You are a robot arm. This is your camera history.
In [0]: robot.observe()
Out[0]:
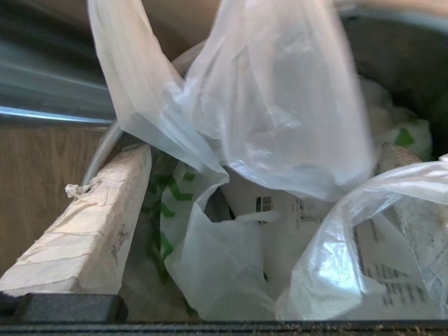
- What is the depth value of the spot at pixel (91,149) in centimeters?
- 47.0 cm.
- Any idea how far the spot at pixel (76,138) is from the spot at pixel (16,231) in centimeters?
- 20.8 cm.
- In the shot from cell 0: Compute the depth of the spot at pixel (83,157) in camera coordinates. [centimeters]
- 47.5 cm.
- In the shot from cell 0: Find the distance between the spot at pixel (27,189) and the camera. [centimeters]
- 50.7 cm.
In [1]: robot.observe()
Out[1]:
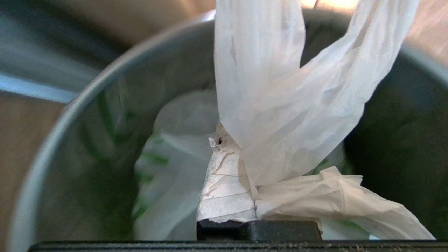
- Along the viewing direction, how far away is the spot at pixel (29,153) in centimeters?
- 42.7 cm.
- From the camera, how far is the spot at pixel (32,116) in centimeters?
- 42.1 cm.
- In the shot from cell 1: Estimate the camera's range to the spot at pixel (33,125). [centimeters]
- 42.2 cm.
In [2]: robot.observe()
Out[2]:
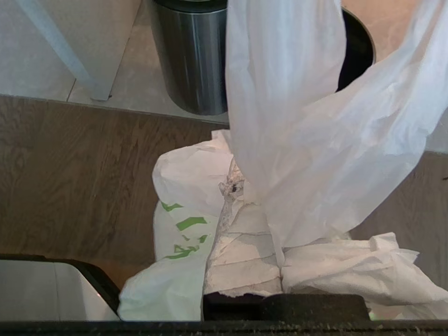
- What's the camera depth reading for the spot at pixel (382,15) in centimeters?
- 90.4 cm.
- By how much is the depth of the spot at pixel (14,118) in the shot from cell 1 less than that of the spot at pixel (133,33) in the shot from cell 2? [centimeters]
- 45.9 cm.
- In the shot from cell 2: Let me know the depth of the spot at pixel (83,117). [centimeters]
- 78.6 cm.
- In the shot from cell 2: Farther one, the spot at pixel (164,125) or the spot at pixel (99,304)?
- The spot at pixel (164,125).
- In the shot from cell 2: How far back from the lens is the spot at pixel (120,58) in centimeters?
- 84.7 cm.
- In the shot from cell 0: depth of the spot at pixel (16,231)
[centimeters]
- 52.9 cm.
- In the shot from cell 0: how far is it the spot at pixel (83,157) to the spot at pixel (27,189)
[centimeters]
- 12.1 cm.
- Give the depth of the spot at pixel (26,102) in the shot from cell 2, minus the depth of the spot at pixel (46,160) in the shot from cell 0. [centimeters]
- 31.7 cm.
